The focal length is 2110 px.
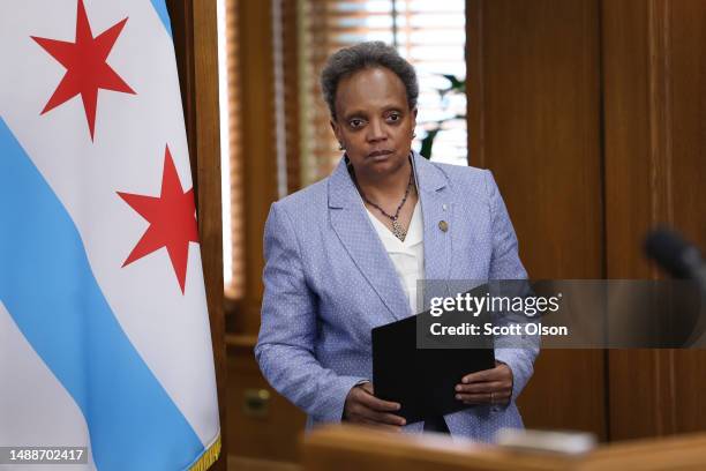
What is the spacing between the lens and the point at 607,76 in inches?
240

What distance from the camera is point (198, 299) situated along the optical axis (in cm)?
466

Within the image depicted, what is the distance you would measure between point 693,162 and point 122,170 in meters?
1.85

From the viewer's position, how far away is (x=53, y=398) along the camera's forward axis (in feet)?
14.4

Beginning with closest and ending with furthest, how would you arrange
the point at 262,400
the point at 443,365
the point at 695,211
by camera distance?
the point at 443,365
the point at 695,211
the point at 262,400

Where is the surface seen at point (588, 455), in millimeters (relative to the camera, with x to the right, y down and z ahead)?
(225, 209, 2012)

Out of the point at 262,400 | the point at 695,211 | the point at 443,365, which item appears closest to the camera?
the point at 443,365

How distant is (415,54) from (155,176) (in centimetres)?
455

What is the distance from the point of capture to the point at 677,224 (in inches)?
228

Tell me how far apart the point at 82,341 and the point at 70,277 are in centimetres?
14

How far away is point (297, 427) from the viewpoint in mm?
9328

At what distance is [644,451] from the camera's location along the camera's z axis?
2076 millimetres

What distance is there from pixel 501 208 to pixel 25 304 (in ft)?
3.60

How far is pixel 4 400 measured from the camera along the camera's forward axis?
4.36m

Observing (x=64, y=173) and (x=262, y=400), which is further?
(x=262, y=400)

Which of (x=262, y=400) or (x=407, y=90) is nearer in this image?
(x=407, y=90)

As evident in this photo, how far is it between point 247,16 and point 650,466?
25.3 feet

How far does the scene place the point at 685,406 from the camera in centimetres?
582

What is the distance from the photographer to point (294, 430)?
30.7 ft

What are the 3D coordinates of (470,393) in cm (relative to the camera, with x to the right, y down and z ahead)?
(24, 32, 432)

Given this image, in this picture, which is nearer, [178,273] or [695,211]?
[178,273]

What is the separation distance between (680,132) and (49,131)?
2024 mm

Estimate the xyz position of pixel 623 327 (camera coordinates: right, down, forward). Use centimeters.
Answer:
(77, 26, 597)
